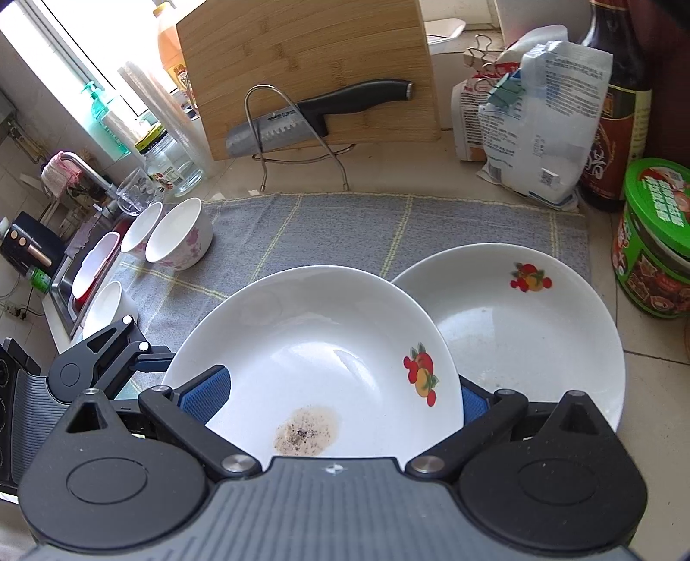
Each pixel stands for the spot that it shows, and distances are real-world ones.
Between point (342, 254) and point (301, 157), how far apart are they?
22.2 centimetres

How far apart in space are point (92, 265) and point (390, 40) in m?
0.890

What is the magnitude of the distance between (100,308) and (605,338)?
0.593m

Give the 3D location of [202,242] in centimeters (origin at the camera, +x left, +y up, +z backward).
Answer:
(17.4, 6.9, -39.8)

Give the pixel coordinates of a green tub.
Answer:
(655, 242)

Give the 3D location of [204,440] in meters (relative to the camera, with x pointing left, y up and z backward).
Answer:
(0.029, -0.033, -0.064)

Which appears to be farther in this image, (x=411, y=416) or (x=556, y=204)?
(x=556, y=204)

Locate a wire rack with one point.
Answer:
(299, 118)

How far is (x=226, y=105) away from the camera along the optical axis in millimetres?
371

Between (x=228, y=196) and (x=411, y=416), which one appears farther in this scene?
(x=228, y=196)

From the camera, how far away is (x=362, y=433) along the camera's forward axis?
12.8 centimetres

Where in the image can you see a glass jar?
[173,164]

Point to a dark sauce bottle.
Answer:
[620,108]

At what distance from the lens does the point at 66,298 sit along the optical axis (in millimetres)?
802

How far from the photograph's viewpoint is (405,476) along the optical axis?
5.5 centimetres

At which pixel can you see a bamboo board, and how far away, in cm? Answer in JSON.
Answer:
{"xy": [302, 56], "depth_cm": 27.8}

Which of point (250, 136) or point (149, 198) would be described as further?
point (149, 198)

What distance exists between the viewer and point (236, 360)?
17.1 cm

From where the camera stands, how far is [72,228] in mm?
1046

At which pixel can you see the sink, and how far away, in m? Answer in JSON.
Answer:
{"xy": [65, 285], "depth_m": 0.883}

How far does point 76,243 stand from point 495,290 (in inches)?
53.31

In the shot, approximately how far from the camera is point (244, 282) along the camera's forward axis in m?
0.353

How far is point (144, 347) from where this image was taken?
0.600ft
